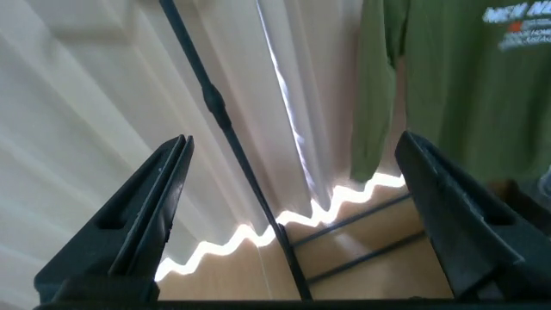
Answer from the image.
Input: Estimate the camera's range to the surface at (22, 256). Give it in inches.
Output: 38.0 in
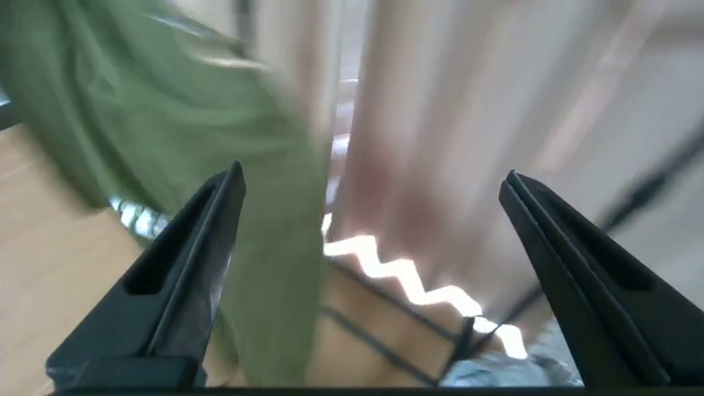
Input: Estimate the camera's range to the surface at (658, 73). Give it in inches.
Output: 22.3 in
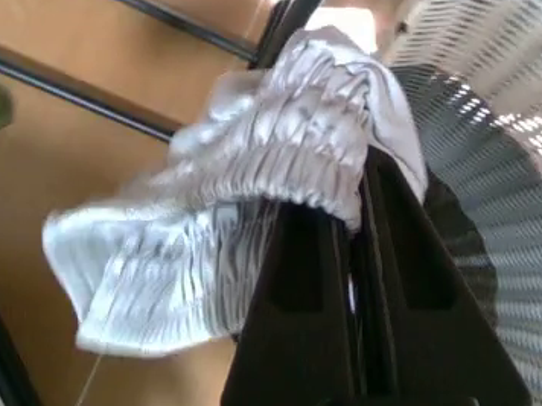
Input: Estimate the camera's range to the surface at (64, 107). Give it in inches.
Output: 26.5 in
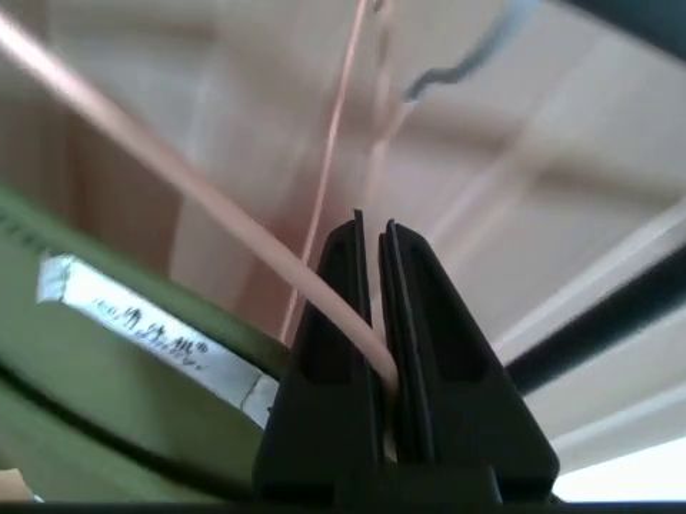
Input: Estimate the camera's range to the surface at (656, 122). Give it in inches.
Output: 16.8 in
